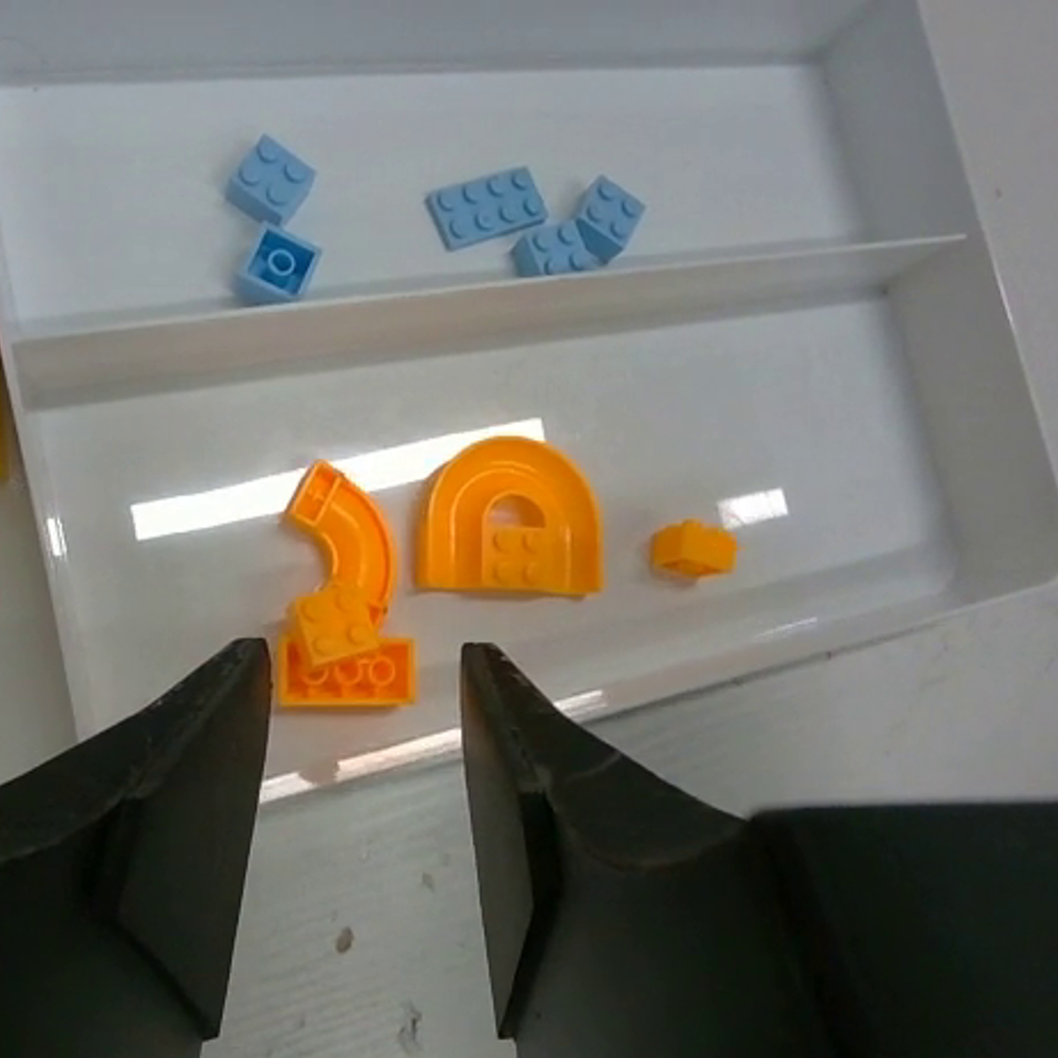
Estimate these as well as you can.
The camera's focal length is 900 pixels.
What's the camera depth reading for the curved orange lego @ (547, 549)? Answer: 23.0 cm
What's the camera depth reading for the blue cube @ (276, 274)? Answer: 21.6 cm
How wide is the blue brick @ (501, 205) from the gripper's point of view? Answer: 1.6 cm
